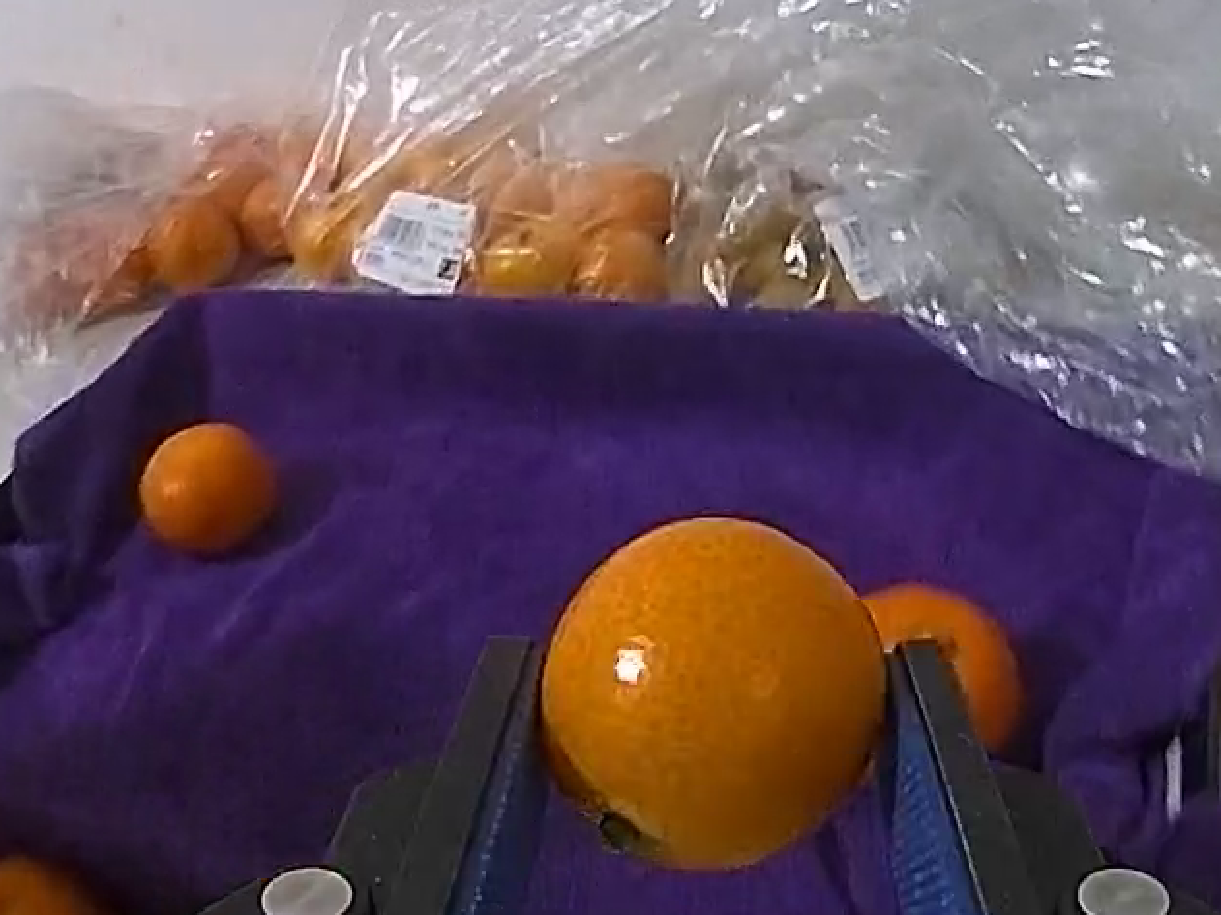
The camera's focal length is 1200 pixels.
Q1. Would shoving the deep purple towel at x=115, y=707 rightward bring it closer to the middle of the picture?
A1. Yes.

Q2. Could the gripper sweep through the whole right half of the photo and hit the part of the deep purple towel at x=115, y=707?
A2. No.

